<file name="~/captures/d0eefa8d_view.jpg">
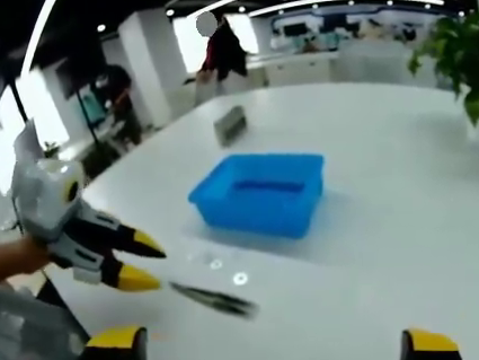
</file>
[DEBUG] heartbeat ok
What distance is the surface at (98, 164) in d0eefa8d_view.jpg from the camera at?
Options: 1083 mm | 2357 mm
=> 2357 mm
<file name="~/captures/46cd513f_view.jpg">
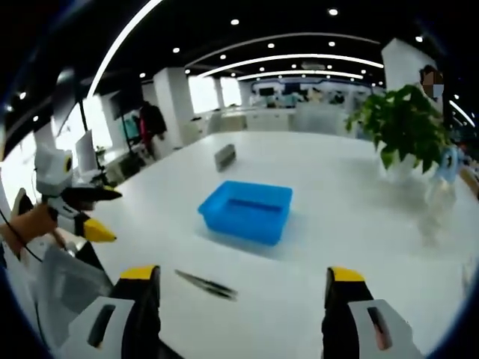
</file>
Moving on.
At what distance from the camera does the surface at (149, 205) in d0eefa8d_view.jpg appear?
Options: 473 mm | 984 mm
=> 473 mm
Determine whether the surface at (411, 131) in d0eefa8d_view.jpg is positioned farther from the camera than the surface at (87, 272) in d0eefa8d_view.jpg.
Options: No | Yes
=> Yes
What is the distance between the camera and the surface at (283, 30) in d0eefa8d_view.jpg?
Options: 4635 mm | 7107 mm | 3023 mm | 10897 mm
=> 4635 mm
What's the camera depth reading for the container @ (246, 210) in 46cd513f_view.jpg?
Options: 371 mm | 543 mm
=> 371 mm
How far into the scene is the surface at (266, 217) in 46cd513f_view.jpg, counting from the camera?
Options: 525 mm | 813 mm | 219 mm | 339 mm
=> 339 mm
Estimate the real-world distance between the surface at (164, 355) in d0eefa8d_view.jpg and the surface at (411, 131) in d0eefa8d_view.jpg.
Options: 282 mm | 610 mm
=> 610 mm
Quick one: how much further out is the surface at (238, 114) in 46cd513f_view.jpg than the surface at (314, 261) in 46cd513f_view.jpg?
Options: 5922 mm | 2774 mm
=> 2774 mm
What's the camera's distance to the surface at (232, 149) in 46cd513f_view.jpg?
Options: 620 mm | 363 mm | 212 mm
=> 620 mm
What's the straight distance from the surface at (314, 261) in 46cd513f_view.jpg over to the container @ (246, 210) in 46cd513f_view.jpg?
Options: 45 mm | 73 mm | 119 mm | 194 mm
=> 194 mm
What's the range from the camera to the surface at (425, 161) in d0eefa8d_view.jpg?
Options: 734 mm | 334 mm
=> 334 mm
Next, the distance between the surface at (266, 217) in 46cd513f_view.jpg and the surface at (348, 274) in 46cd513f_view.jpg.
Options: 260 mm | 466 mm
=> 260 mm
